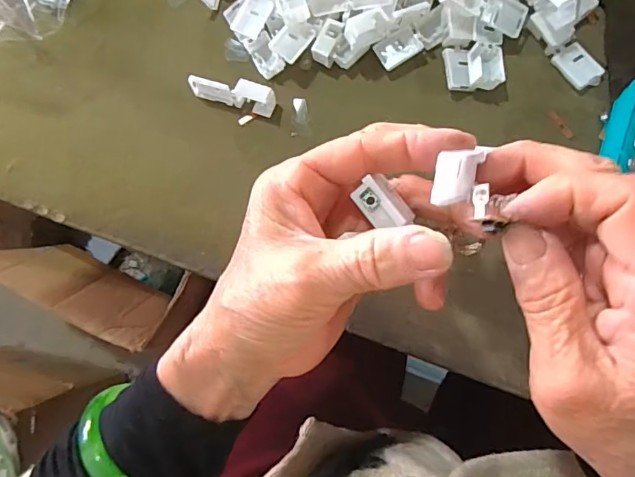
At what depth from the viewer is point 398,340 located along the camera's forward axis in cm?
29.3

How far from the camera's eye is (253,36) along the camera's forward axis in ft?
1.046

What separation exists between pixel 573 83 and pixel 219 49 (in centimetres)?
23.2

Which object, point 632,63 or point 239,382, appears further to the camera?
point 632,63

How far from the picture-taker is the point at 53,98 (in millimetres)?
347

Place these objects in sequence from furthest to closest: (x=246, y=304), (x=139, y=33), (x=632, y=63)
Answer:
(x=139, y=33) → (x=632, y=63) → (x=246, y=304)

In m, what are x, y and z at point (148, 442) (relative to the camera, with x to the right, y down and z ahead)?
(-0.078, 0.094, 0.231)

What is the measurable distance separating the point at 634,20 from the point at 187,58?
0.951 ft

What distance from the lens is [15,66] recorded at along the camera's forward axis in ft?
1.165

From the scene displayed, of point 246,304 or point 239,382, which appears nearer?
point 246,304

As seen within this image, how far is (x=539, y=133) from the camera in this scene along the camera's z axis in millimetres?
299

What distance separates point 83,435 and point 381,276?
17.7 centimetres

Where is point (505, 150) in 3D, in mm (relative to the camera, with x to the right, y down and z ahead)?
(75, -35, 193)

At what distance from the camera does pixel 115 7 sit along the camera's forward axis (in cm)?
34.8

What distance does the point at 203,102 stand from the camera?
326 mm

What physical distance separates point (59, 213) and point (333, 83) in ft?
0.675

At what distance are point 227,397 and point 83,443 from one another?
0.081 metres

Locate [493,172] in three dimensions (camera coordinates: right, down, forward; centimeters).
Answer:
(7.2, -2.7, 19.5)

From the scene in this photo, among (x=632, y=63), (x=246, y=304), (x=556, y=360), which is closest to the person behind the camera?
(x=556, y=360)

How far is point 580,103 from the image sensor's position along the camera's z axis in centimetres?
29.7

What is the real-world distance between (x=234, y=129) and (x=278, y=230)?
0.486 feet

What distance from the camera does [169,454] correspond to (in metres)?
0.236

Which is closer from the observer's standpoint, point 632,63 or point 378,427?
point 632,63
